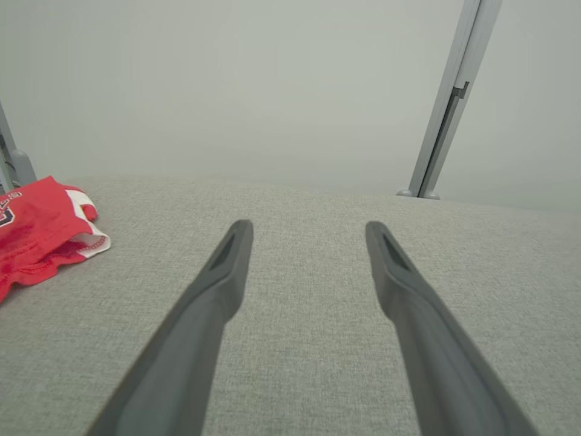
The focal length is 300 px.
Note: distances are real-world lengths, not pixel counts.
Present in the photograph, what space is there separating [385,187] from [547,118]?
385 mm

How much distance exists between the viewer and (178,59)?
0.603 metres

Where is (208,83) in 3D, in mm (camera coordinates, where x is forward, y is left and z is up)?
(623, 169, 279)

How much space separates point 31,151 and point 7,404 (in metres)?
0.786

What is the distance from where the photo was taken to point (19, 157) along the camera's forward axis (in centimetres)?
74.6

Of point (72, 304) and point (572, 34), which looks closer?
point (72, 304)

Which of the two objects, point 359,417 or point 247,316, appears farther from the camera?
point 247,316

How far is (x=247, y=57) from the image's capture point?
23.16 inches

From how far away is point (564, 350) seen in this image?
19.9 cm

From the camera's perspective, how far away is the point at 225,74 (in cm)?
60.9

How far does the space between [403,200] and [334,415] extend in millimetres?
312

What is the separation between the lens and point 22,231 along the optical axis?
0.261m

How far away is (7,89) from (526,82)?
1.117 m

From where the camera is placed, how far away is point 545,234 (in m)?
0.343

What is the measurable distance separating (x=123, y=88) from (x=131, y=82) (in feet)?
0.079

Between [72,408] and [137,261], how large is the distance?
0.120 m

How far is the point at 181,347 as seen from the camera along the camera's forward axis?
65mm

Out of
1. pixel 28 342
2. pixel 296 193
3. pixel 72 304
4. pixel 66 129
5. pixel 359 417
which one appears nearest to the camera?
pixel 359 417

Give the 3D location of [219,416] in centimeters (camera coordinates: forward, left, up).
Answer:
(16.8, 3.9, -11.0)

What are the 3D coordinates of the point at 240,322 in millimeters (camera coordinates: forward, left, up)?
(216, 35, -74)

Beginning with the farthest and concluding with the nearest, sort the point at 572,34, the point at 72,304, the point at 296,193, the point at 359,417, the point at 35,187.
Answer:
1. the point at 572,34
2. the point at 296,193
3. the point at 35,187
4. the point at 72,304
5. the point at 359,417

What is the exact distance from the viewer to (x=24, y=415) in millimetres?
166

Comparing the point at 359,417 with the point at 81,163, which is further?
the point at 81,163
